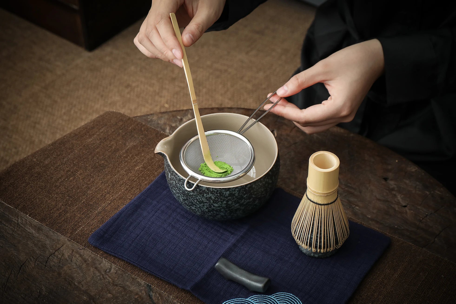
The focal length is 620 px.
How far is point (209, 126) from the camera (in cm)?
69.0
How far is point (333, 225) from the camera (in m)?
0.60
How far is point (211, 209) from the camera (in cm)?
61.4
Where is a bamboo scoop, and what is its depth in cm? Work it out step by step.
Position in the image: (194, 103)
Edges: (172, 12), (212, 170)
Apparent span = sqrt((212 - 172)^2 + (170 - 12)^2) = 163 px
Actual span: about 17.1 cm
Distance = focal length * actual span / apparent span = 620 * 17.1 / 163 = 65.0 cm
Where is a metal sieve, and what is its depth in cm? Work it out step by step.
Position in the image: (222, 152)
Edges: (185, 171), (281, 98)
Apparent span = sqrt((281 - 185)^2 + (171 - 98)^2) = 121 px
Actual span: about 13.2 cm
Distance = focal length * actual span / apparent span = 620 * 13.2 / 121 = 67.6 cm
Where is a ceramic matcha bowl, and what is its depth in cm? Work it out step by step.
Position in the image: (229, 191)
Edges: (165, 166), (278, 175)
Apparent span = sqrt((278 - 165)^2 + (175 - 166)^2) = 113 px
Actual span: about 11.5 cm
Distance = focal length * actual span / apparent span = 620 * 11.5 / 113 = 63.1 cm
